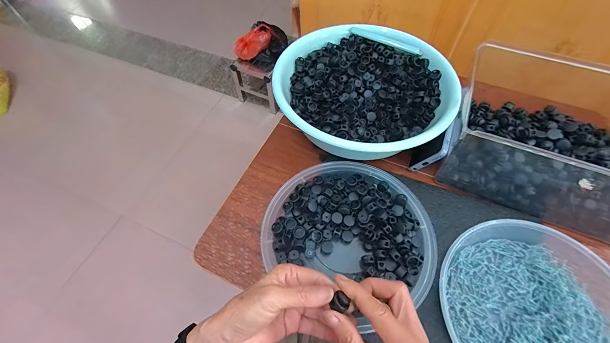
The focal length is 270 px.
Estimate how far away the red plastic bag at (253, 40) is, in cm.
111.6
